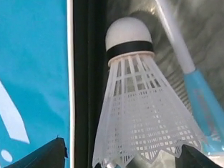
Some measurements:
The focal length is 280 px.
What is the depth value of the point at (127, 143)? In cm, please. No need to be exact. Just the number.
14
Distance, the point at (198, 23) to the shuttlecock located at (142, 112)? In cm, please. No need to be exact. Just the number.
6
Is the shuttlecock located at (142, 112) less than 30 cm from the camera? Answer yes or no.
yes
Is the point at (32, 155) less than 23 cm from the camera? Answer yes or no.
yes
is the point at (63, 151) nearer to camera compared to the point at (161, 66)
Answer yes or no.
yes
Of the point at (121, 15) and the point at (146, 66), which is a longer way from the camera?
point at (121, 15)
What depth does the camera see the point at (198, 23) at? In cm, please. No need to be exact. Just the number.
16
